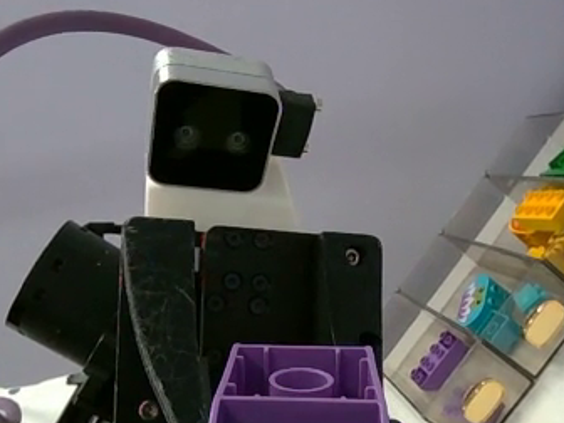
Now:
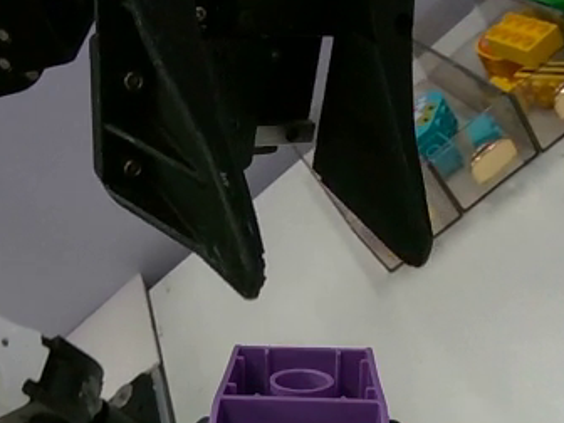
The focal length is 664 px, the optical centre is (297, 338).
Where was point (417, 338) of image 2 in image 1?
out of view
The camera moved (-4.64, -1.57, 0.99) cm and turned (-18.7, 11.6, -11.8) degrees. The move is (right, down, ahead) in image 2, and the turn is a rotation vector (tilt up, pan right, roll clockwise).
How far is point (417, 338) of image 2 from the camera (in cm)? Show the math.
Match in image 1: out of view, so can't triangulate
Depth ≈ 50.9 cm
